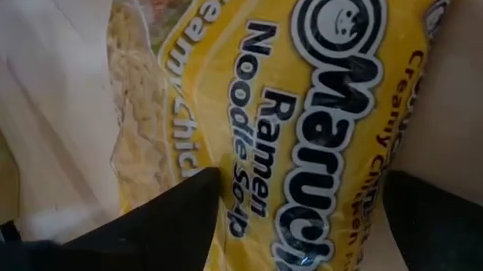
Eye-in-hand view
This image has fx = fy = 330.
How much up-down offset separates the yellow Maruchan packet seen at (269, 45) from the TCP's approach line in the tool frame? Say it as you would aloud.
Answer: up by two inches
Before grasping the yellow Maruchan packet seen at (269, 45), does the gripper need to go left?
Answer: yes
